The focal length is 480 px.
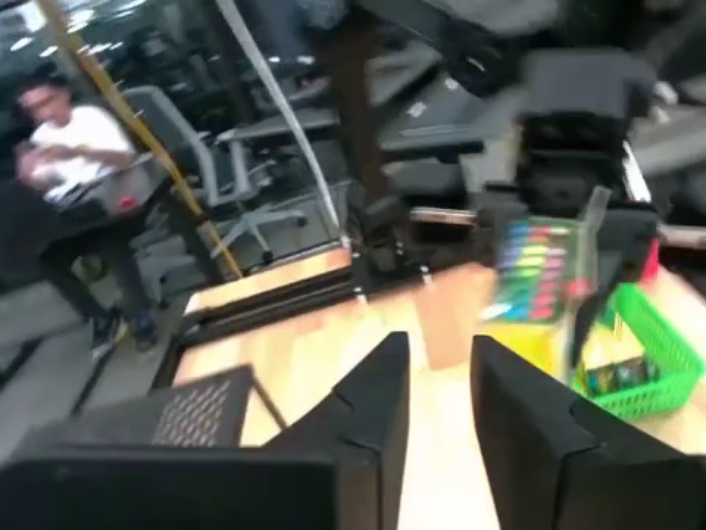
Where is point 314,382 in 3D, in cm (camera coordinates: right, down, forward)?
(-5.1, 15.8, 64.8)

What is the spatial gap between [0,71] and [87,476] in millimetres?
3494

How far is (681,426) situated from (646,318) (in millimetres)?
128

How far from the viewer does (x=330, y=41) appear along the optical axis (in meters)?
0.509

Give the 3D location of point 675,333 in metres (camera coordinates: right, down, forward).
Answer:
(0.332, 0.070, 0.461)

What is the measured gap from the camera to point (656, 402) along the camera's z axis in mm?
436

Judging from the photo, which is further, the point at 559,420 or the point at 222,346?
the point at 222,346

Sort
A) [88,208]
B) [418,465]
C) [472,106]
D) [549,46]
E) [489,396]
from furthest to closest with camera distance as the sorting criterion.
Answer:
[88,208], [472,106], [418,465], [549,46], [489,396]

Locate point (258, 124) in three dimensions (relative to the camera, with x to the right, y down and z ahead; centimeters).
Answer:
(-26.7, -40.0, 138.5)

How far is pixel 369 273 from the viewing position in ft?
2.517

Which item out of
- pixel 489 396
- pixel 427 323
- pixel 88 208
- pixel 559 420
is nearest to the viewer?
pixel 559 420

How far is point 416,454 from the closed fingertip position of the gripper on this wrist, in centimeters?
43.5

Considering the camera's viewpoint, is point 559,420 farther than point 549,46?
No

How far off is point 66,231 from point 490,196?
215.8cm

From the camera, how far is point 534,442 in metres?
0.066

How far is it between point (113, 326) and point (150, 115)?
113.3 centimetres

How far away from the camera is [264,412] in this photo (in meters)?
0.628

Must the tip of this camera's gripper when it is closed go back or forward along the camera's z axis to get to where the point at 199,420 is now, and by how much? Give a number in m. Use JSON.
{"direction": "forward", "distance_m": 0.314}

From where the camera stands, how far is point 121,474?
0.123 ft

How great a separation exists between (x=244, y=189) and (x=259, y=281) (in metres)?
2.071

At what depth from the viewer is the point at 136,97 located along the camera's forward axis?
2.583 metres

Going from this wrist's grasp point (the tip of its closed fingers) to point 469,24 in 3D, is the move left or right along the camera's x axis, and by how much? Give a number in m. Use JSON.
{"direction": "right", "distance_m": 0.073}

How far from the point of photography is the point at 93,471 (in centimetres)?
3.8

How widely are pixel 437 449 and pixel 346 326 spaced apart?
270 millimetres

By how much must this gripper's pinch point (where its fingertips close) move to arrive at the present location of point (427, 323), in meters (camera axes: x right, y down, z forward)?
(0.088, 0.063, 0.563)

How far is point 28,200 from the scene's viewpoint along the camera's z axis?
6.649 ft
